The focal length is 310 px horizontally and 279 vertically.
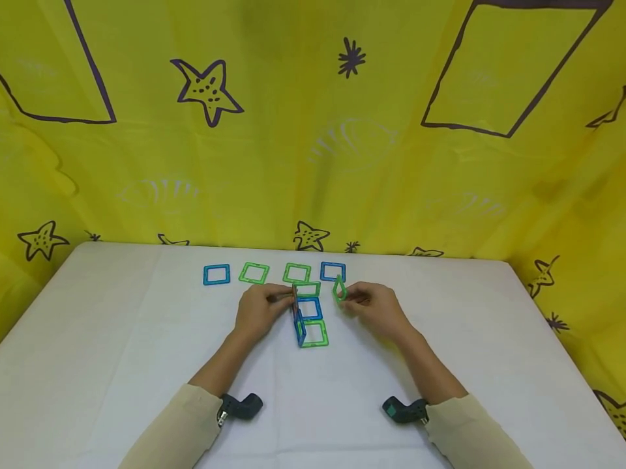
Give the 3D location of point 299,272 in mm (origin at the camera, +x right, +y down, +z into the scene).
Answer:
(-31, 93, 666)

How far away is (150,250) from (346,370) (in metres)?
0.51

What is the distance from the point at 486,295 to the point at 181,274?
63.8 cm

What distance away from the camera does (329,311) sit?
0.60 meters

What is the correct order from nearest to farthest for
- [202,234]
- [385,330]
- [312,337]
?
1. [385,330]
2. [312,337]
3. [202,234]

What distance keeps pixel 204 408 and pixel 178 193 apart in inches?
16.12

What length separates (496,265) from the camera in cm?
73.2

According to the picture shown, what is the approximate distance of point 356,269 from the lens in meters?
0.69

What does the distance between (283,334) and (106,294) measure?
0.36m

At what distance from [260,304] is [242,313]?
0.135ft

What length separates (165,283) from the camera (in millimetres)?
614

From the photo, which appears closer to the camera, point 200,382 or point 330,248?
point 200,382

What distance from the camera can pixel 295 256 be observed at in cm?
70.2

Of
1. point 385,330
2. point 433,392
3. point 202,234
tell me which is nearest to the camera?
point 433,392

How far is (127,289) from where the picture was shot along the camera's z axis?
23.49 inches

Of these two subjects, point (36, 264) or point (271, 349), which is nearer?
point (271, 349)

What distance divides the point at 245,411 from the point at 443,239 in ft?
1.75

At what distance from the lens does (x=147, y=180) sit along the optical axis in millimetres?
543

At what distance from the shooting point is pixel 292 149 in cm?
51.8

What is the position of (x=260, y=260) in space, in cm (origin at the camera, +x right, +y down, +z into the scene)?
(-12.0, 6.4, 68.4)

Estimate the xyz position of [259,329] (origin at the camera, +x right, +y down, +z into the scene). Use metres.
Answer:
(-0.091, 0.176, 0.510)

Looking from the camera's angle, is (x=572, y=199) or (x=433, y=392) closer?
(x=433, y=392)

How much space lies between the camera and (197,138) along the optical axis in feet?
1.62
